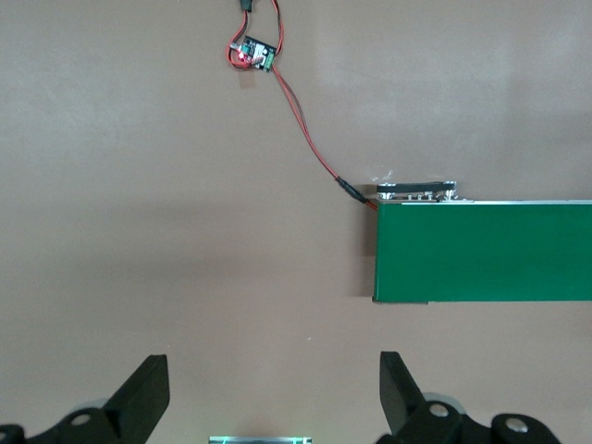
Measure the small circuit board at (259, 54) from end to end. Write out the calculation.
True span ≈ 5.0 cm
Edge pixels: (240, 47), (273, 60)
Span in the image = √((273 - 240)² + (60 - 47)²) = 35 px
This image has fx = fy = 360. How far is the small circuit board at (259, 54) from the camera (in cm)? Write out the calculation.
Depth = focal length × true span / span in the image = 360 × 5.0 / 35 = 51.4 cm
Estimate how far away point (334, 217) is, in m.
0.576
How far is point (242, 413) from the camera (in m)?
0.661
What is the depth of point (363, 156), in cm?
55.3
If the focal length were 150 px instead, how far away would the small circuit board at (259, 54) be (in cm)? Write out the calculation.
Depth = focal length × true span / span in the image = 150 × 5.0 / 35 = 21.4 cm
